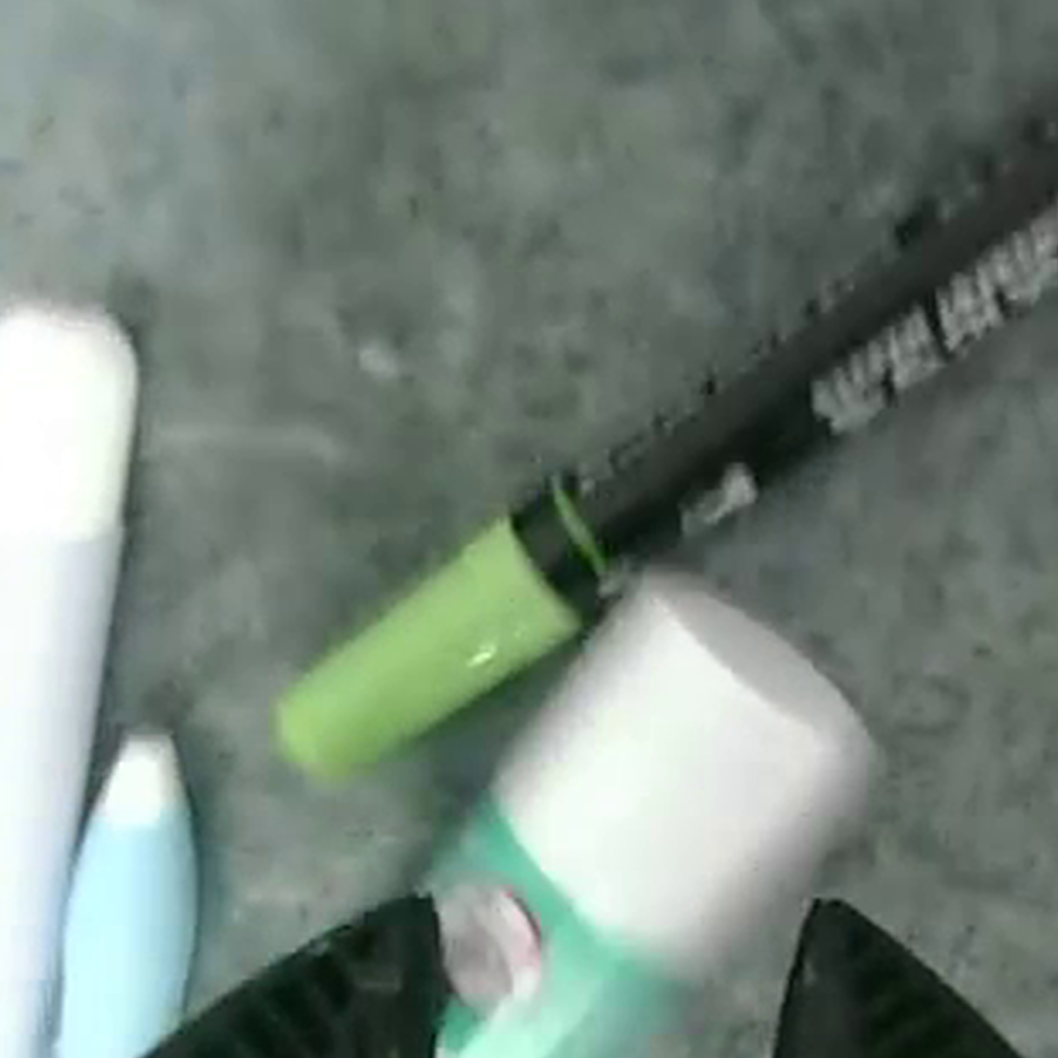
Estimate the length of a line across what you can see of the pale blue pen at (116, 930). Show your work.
True size ≈ 1.1 cm
Opposite edges: (66, 926), (195, 937)
Apparent size = √((195 − 66)² + (937 − 926)²) = 129 px
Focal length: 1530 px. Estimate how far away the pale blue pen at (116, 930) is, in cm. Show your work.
Depth = focal length × true size / apparent size = 1530 × 1.1 / 129 = 13.0 cm
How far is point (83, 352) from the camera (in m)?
0.11
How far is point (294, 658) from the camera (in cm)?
12.0
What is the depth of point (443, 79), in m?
0.10
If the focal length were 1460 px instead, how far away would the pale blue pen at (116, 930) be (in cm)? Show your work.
Depth = focal length × true size / apparent size = 1460 × 1.1 / 129 = 12.4 cm
